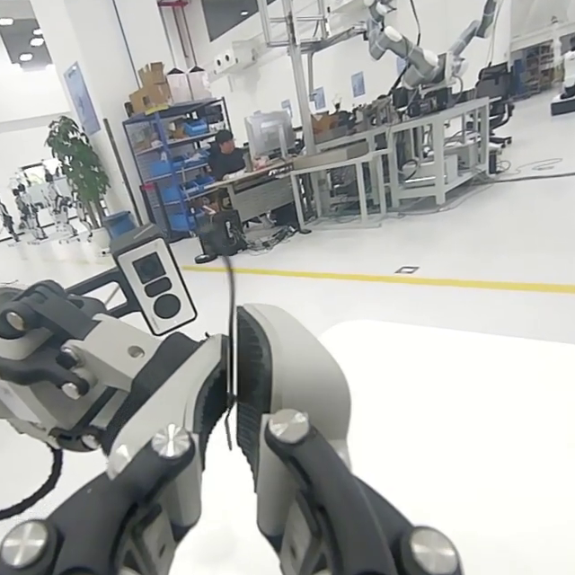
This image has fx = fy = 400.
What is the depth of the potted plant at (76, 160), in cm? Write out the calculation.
True size ≈ 137.8 cm
Opposite edges: (57, 119), (103, 215)
Apparent size = √((103 − 57)² + (215 − 119)²) = 106 px
Depth = focal length × true size / apparent size = 400 × 137.8 / 106 = 520.0 cm
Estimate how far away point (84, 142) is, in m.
5.409
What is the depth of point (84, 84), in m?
4.925
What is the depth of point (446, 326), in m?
1.915
